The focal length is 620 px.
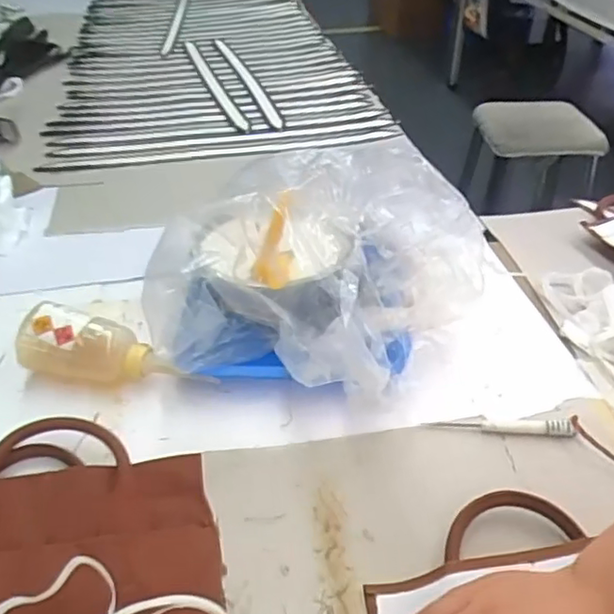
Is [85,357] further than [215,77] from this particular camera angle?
No

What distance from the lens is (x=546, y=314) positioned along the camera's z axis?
67.4 cm

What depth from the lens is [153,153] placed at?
3.293 feet

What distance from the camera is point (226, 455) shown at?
0.505m

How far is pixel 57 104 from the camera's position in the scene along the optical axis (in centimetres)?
119.4

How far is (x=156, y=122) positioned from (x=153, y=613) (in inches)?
36.19

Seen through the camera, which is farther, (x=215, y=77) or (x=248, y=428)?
(x=215, y=77)

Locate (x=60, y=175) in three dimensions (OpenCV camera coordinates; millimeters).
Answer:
(-379, -202, 954)

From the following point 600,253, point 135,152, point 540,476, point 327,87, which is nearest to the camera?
point 540,476

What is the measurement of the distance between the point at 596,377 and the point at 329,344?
0.279m

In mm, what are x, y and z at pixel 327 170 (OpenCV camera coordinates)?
(22, -145, 662)

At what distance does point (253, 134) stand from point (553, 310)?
0.602 m

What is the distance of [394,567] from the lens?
17.47 inches

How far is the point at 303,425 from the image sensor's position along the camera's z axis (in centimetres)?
54.5

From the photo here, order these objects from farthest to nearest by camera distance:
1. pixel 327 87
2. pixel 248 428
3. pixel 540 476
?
pixel 327 87
pixel 248 428
pixel 540 476

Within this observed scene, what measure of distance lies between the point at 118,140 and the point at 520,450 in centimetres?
84.3

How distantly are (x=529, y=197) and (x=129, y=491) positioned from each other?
5.927 feet

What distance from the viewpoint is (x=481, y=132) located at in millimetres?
1856

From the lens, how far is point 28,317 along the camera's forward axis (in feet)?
1.846

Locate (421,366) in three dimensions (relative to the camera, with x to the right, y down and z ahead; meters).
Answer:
(0.102, 0.053, 0.553)

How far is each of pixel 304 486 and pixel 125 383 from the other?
19.2 centimetres

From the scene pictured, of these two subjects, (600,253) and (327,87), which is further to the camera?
(327,87)

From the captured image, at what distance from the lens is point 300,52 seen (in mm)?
1410
